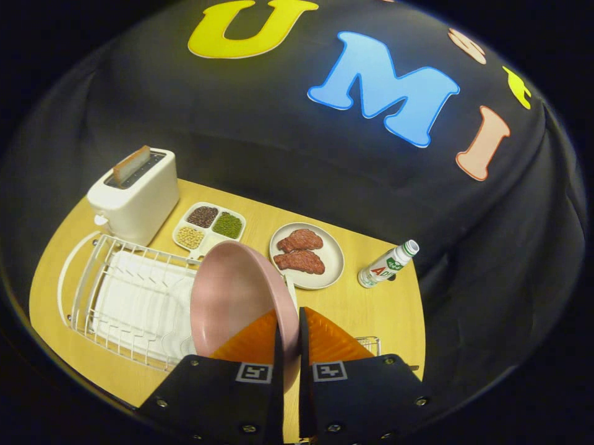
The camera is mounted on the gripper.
- Estimate how far from the lens the wooden table at column 375, row 309 is.
- ~0.475 m.
- Estimate the distance between the camera and the small bottle at column 388, row 264.
- ~0.440 m.
- Is the gap between the camera and the pink plate at column 229, row 296 smaller than 0.18 m?
- No.
- From the white toaster at column 135, row 194, how far is the wooden table at column 375, row 309?
- ~0.646 m.
- Quick one: depth of the spot at pixel column 159, row 224?
- ~0.427 m.
- Roughly how far is the pink plate at column 229, row 296 from the small bottle at column 388, row 264 in the actual scene?
- ~0.373 m.
- depth of the white toaster at column 135, row 194
- ~0.294 m.
